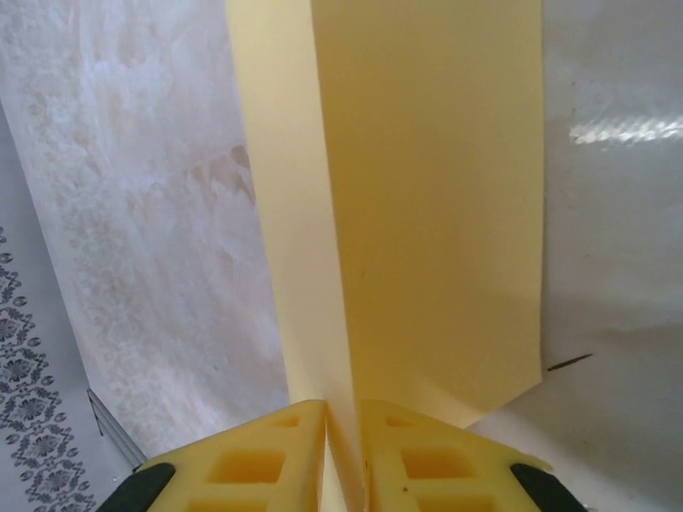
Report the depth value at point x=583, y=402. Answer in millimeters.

81 millimeters

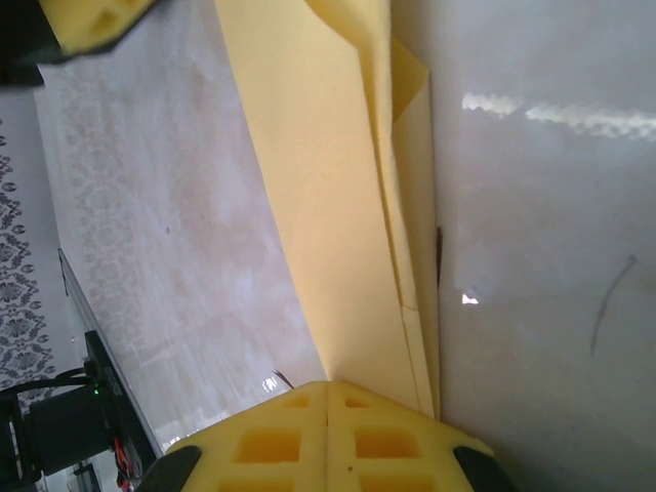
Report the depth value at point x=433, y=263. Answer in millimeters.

66 millimeters

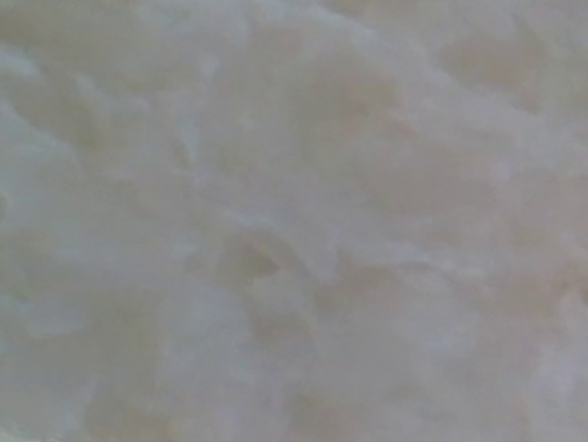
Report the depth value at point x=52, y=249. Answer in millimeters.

231 millimeters

